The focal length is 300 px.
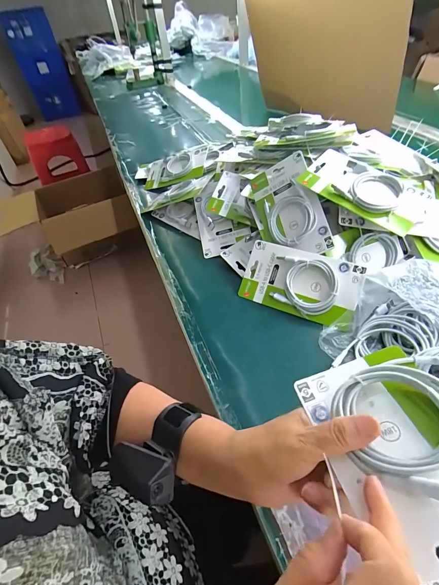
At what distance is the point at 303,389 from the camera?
0.863 ft

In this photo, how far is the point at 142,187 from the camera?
33.00 inches

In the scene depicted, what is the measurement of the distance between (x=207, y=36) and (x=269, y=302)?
2.299 meters

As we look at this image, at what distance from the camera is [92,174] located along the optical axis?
1.961 metres

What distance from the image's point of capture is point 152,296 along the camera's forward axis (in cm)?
183.5

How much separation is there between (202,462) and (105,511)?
16.5 cm

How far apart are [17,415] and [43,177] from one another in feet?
8.876

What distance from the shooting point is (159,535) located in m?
0.343

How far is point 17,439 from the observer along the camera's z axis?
221 mm

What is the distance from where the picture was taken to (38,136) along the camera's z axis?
6.666ft

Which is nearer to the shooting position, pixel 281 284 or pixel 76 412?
pixel 76 412

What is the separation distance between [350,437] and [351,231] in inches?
13.56

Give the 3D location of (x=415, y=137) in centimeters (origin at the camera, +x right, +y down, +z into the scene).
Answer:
(56.6, -44.7, 86.4)

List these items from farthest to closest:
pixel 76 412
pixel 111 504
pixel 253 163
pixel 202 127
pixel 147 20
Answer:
pixel 147 20, pixel 202 127, pixel 253 163, pixel 111 504, pixel 76 412

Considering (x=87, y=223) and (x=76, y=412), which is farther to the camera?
(x=87, y=223)

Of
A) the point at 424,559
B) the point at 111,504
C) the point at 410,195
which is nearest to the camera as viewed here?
the point at 424,559

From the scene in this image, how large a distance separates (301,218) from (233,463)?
1.226 feet

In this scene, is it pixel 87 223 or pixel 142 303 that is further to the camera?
pixel 142 303

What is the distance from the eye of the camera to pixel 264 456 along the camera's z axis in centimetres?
22.9

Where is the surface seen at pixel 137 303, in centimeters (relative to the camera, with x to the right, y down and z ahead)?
(-51.5, 7.1, 187.0)

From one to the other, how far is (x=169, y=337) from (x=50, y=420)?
65.34 inches

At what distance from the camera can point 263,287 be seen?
1.623 ft

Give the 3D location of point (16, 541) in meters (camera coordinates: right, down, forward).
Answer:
(-0.117, 0.143, 0.172)
